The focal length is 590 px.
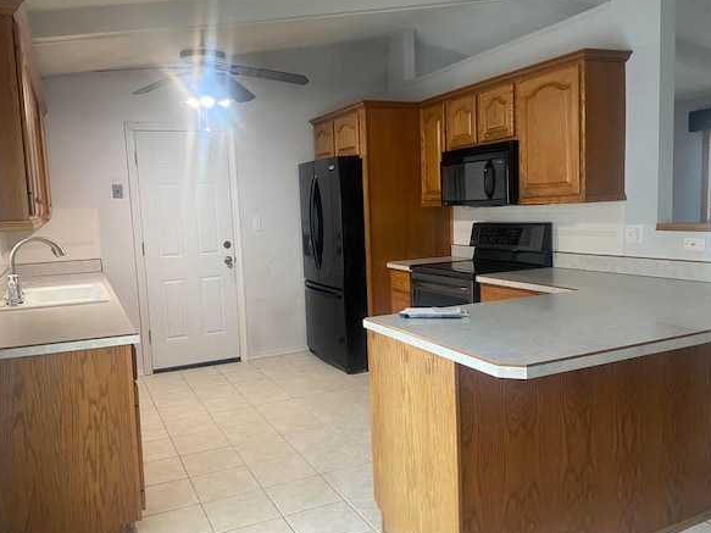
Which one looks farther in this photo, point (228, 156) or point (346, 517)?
point (228, 156)

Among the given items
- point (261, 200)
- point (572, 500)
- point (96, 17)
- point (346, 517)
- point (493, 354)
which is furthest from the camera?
point (261, 200)

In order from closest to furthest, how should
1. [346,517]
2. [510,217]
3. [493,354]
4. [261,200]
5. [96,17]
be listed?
[493,354]
[346,517]
[96,17]
[510,217]
[261,200]

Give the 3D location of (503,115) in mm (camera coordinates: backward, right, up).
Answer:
(-3600, 901, 924)

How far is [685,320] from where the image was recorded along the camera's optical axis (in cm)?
201

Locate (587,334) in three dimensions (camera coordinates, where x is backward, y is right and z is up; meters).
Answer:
(-1.84, 0.72, -0.21)

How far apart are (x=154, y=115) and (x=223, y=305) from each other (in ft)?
5.34

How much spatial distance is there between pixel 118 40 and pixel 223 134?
146 centimetres

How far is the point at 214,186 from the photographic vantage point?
483cm

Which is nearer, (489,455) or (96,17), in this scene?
(489,455)

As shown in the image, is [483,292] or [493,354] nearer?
[493,354]

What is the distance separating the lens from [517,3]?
396 centimetres

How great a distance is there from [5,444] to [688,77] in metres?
5.52

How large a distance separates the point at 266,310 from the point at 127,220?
1361 mm

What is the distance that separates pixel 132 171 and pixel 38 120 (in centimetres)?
106

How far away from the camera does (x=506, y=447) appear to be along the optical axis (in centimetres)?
184

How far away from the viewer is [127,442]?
2.18 m

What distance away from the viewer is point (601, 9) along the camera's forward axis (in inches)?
130

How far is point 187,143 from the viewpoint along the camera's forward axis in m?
4.70

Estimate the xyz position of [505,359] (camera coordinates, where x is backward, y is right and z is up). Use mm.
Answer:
(-1569, 399, -247)

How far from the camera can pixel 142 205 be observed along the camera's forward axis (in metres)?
4.57

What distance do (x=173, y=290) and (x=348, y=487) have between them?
2.65 metres

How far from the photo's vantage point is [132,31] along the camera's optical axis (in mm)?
3107
